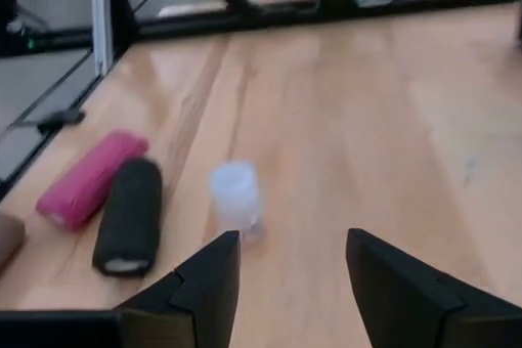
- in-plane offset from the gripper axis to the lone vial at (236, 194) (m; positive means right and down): (-0.026, 0.025)
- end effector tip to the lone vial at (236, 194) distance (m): 0.112
